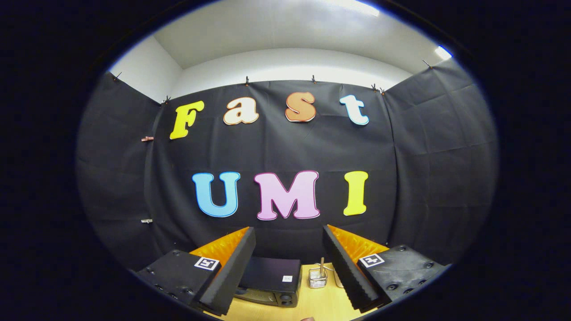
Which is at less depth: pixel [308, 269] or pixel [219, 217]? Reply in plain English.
Pixel [308, 269] is closer.
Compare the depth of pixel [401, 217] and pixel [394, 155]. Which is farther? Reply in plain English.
Pixel [394, 155].
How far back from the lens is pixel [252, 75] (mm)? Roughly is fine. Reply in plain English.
About 1007 mm from the camera.
